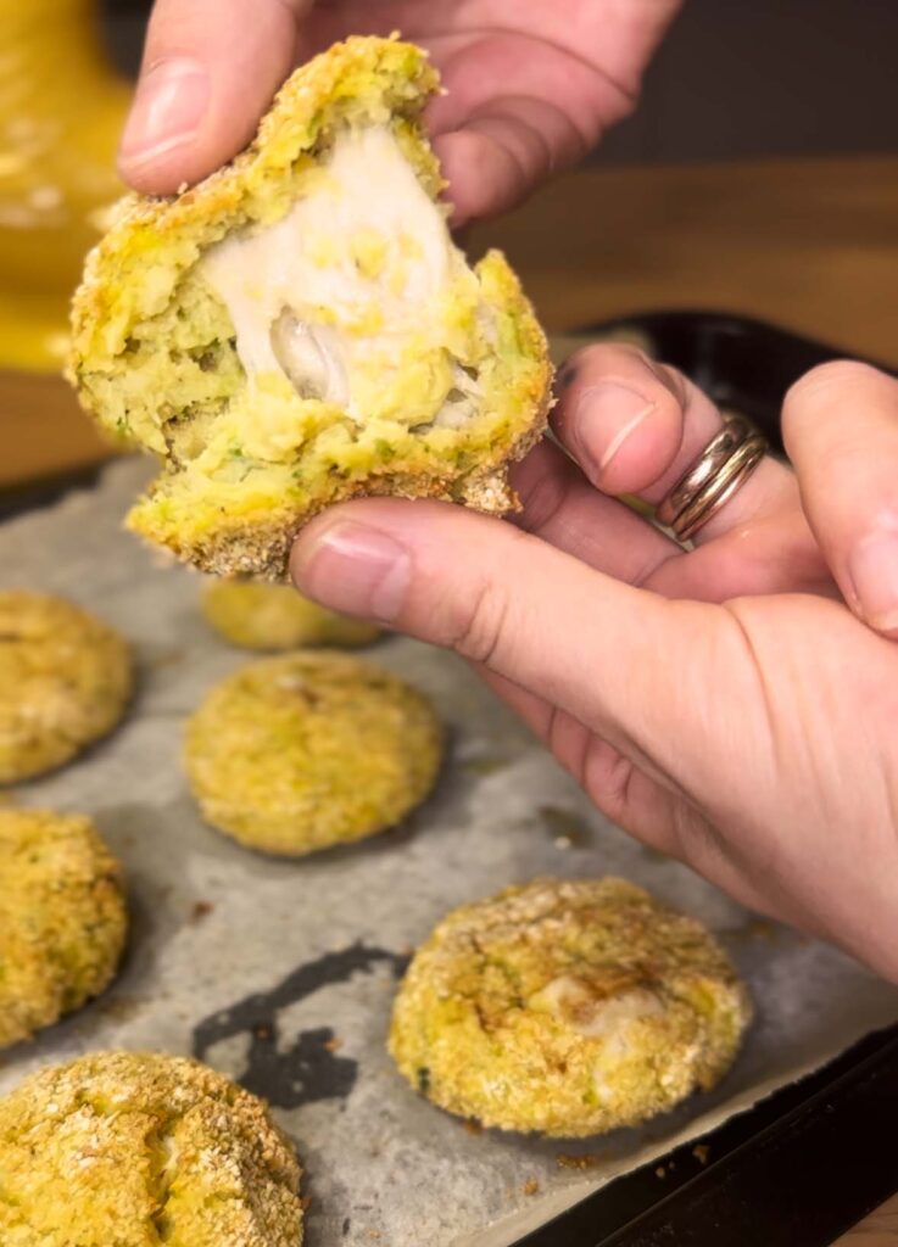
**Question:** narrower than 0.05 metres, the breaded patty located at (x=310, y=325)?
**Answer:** no

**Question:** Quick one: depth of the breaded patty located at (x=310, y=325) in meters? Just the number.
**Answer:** 0.316

